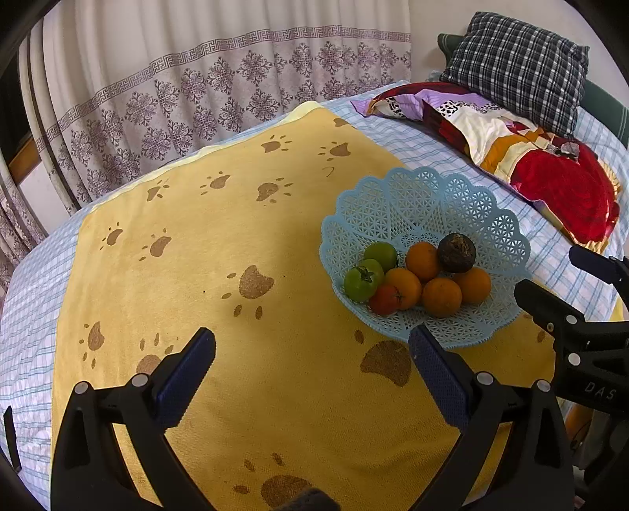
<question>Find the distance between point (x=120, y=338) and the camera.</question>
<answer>Its depth is about 22.2 cm.</answer>
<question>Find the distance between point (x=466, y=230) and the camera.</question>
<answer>Its depth is about 24.6 cm.</answer>
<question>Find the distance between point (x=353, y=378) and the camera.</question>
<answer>Its depth is about 18.2 cm.</answer>
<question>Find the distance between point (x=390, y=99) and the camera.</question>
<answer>Its depth is about 43.8 cm.</answer>
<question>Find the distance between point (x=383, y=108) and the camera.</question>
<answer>Its depth is about 48.8 cm.</answer>
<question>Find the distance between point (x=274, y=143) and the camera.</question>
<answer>Its depth is about 46.2 cm.</answer>
